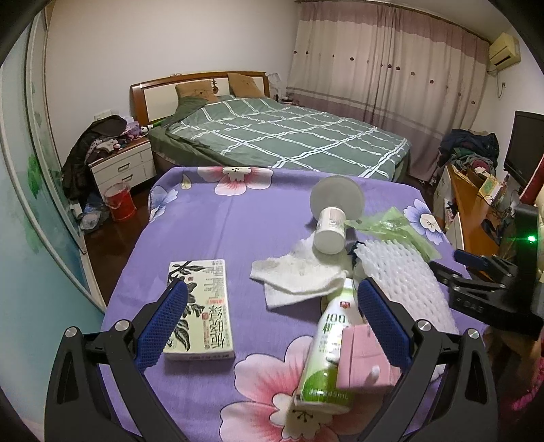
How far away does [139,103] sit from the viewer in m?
1.48

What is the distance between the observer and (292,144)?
1.18m

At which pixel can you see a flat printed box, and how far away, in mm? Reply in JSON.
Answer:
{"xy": [204, 309], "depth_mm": 198}

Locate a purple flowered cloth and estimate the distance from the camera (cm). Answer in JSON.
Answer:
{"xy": [218, 235], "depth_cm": 32.9}

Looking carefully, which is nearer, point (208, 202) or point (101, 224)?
point (208, 202)

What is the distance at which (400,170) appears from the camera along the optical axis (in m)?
1.22

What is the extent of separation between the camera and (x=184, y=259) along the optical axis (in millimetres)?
286

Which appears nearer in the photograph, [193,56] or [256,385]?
[256,385]

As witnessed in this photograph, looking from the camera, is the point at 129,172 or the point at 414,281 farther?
the point at 129,172

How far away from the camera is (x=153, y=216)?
0.36m

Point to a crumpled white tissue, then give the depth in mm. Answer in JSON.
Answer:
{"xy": [299, 275], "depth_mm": 268}

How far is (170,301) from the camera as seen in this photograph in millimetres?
89

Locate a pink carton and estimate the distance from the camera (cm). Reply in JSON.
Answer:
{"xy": [364, 360], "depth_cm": 10.4}

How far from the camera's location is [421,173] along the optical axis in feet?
7.47

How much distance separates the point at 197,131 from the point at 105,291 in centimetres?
125.0

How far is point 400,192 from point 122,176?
188.5 cm

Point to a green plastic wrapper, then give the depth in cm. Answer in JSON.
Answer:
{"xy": [391, 226], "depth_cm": 20.5}

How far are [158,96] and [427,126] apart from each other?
3.22 m

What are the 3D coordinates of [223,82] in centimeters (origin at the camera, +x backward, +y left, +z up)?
(-205.5, 55.8, 170.7)

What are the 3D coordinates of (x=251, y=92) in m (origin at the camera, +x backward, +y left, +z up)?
(-2.237, 0.231, 1.650)

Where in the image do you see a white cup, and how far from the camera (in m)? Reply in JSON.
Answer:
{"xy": [332, 231], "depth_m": 0.282}

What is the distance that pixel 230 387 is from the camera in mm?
160

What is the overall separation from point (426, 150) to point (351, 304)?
9.687 feet
